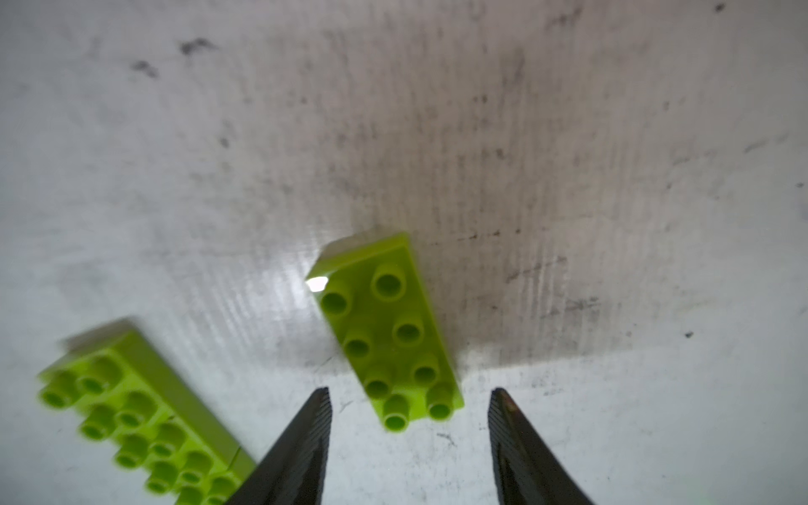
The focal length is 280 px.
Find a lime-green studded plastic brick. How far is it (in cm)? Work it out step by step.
Location: (366, 286)
Endpoints: (344, 353), (435, 322)
Span in the image = √((435 − 344)² + (353 − 322)²) = 96 px
True span ≈ 2.9 cm
Distance = focal length × true span / span in the image = 280 × 2.9 / 96 = 8.5 cm
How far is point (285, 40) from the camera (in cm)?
7.0
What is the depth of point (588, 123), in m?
0.08
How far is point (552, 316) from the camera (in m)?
0.10
